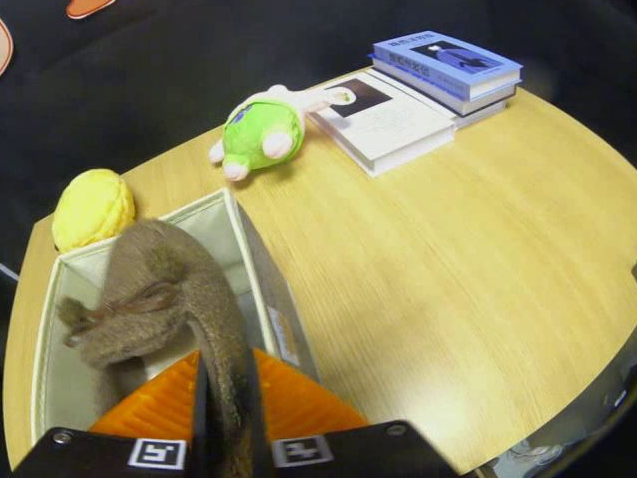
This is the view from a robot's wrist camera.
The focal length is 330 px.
Between the wooden table seen at (455, 276) and the green plush toy seen at (259, 135), the distance is three hundred twenty-two millimetres.
Comparing how far the wooden table seen at (455, 276) and pixel (98, 77) are from the camera, the farther is pixel (98, 77).
From where the picture was taken, the yellow plush seen at (93, 208) is about four hundred fifteen millimetres away.
The distance from the camera to the green plush toy seen at (259, 135) comes out to four hundred twenty-two millimetres.
The camera is separated from pixel (322, 253) by three hundred ninety-eight millimetres.
In the comparison between pixel (235, 144) and pixel (146, 423), the closer to the camera is pixel (146, 423).
